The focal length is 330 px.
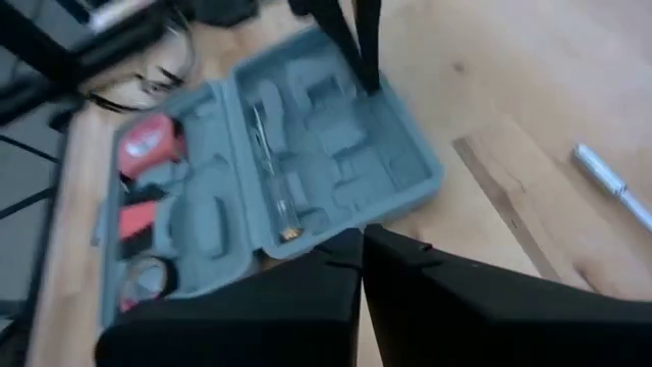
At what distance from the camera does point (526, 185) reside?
19.8cm

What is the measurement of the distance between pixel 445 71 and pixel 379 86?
57 millimetres

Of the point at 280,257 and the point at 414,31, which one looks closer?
the point at 280,257

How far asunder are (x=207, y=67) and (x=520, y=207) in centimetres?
33.4

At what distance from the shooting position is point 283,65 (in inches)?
11.97

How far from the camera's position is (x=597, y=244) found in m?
0.172

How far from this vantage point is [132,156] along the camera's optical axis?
1.010 ft

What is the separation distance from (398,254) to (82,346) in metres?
0.286

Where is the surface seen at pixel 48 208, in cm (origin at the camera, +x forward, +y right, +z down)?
(33.8, -28.9, 2.4)

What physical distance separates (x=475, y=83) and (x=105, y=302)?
0.329 metres

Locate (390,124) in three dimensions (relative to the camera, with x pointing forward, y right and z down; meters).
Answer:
(0.242, 0.046, -0.044)

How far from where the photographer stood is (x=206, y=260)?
24.5cm

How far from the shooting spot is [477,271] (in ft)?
0.199

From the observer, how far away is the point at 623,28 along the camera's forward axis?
8.94 inches

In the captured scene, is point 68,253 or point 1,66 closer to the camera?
point 68,253

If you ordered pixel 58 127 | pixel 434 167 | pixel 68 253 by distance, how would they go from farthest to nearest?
pixel 58 127
pixel 68 253
pixel 434 167

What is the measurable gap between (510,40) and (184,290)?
0.309m

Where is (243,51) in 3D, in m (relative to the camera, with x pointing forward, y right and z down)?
(0.358, -0.091, -0.145)

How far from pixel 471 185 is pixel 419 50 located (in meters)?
0.133

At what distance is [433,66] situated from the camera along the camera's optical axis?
0.264 metres

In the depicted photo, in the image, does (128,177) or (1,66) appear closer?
(128,177)

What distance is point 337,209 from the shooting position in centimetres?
22.3

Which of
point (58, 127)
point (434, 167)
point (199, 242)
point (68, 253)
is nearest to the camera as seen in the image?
point (434, 167)
